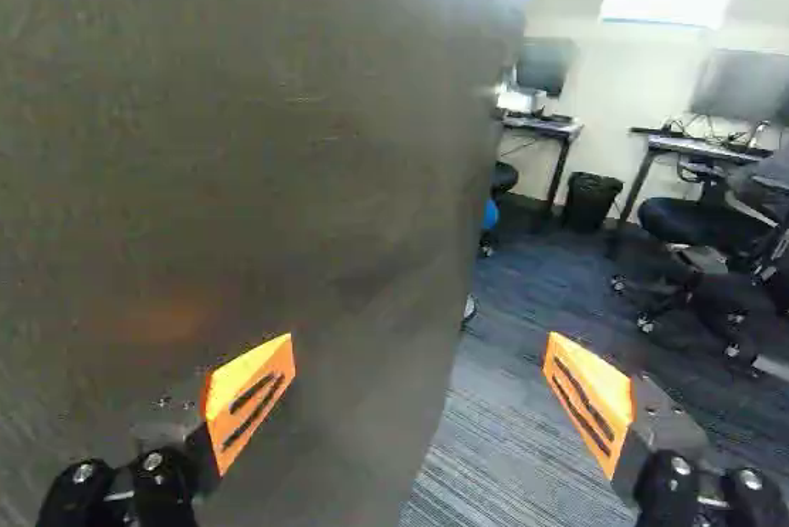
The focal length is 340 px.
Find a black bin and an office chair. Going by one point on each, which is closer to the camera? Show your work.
Black bin: pixel (592, 200), depth ~ 256.1 cm
Office chair: pixel (711, 222), depth ~ 146.2 cm
Compare the depths: 146.2 < 256.1
Closer to the camera: office chair
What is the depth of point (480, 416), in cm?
115.3
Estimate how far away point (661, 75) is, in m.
2.23
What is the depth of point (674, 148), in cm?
194.1
